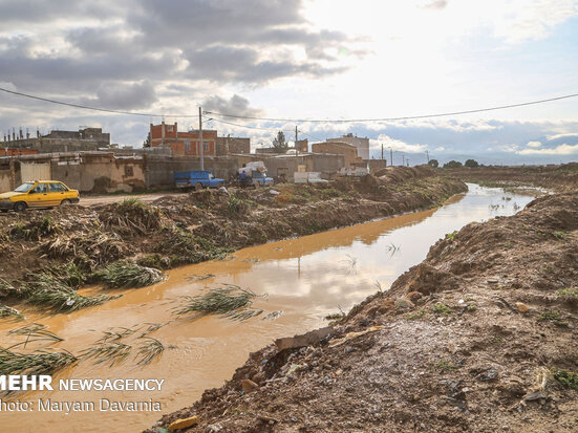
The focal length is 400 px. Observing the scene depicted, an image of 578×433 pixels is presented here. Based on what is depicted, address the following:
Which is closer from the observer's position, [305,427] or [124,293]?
[305,427]

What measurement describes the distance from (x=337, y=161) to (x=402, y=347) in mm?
52561

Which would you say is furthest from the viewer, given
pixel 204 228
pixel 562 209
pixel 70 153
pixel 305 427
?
pixel 70 153

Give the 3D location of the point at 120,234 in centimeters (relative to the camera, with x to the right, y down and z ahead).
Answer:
(-663, 70, 1594)

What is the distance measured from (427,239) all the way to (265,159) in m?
25.7

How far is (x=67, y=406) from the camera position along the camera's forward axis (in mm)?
6298

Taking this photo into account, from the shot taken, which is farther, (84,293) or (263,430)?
(84,293)

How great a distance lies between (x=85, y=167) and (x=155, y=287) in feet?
56.3

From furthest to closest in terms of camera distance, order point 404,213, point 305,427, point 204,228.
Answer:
1. point 404,213
2. point 204,228
3. point 305,427

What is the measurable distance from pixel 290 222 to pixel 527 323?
17.7m

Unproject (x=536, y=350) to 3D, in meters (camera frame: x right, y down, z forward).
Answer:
(3.00, 1.62, 4.86)

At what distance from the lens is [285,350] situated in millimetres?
6126

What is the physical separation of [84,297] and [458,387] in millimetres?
10263

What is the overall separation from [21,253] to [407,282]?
38.3ft

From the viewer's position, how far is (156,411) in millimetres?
6034

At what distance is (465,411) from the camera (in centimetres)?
407

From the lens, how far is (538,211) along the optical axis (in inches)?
522

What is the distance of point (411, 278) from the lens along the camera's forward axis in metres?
9.30

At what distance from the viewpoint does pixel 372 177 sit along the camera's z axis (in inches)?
1453

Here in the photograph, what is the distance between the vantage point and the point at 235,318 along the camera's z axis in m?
9.78

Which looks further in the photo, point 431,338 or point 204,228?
point 204,228

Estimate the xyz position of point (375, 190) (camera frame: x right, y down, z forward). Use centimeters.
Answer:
(763, -233, 3577)

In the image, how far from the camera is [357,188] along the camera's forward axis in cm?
3585
